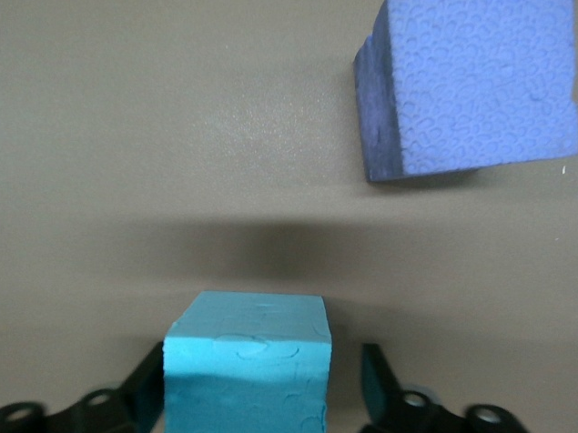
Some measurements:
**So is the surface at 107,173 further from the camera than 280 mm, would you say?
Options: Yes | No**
No

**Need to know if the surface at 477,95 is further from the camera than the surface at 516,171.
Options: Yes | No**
No

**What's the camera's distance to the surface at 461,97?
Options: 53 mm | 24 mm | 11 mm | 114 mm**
114 mm

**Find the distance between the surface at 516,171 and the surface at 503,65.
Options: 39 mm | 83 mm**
83 mm

